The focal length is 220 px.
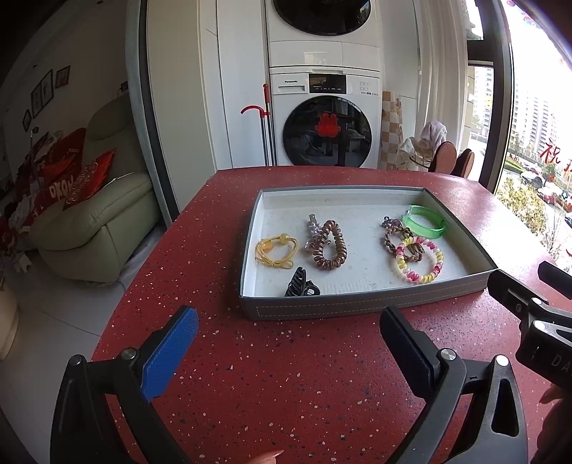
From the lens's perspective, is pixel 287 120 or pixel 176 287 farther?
pixel 287 120

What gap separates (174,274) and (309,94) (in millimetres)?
1092

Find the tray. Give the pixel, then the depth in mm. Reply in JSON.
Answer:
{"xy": [358, 307], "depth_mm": 184}

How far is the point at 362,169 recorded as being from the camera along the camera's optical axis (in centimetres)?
49.4

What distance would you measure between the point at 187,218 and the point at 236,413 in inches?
12.54

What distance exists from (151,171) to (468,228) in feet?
4.051

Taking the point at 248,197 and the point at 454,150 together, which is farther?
the point at 454,150

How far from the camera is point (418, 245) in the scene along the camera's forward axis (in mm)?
244

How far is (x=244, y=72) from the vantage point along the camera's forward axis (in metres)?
0.883

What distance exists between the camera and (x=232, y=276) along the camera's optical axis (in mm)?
246

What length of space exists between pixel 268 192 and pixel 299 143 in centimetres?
92.2

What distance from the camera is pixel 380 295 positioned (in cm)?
17.4

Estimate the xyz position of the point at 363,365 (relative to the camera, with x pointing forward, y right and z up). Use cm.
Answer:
(15.4, 6.2, -10.0)

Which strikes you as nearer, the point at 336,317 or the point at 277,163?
the point at 336,317

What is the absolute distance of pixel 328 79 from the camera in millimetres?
883

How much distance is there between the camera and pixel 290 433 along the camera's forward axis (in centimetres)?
11.5

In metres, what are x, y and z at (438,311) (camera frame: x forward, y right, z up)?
(0.184, 0.157, -0.070)

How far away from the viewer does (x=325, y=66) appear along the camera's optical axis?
83.7 centimetres
